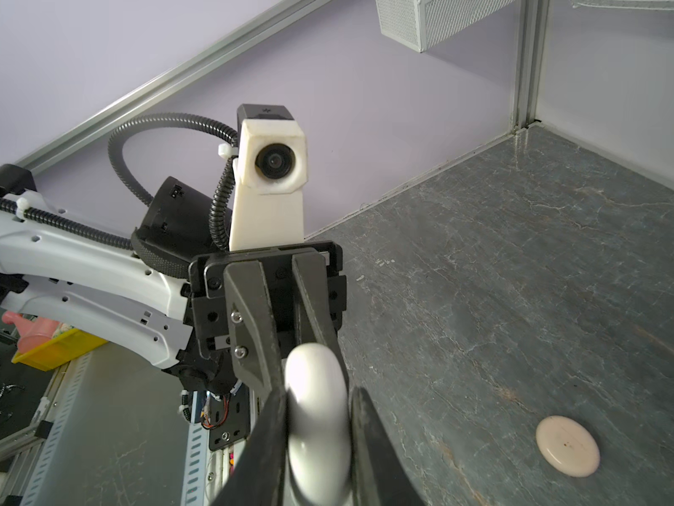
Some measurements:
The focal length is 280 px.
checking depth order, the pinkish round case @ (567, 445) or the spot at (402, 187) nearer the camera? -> The pinkish round case @ (567, 445), it seems.
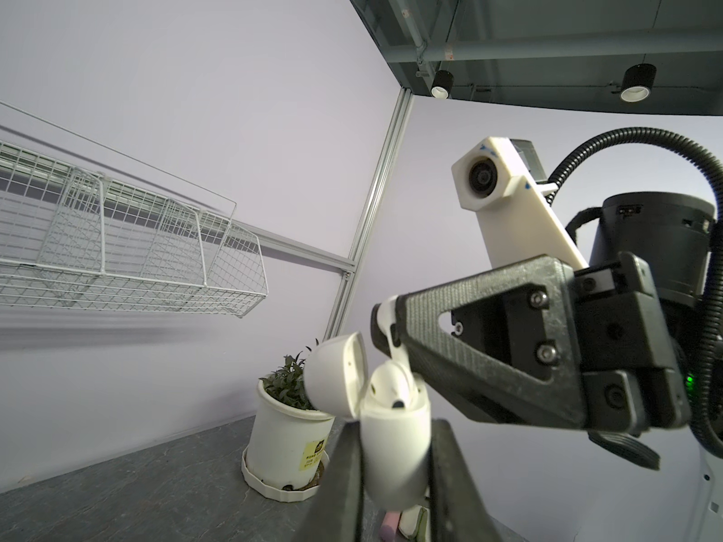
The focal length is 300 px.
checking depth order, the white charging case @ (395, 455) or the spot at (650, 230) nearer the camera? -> The white charging case @ (395, 455), it seems.
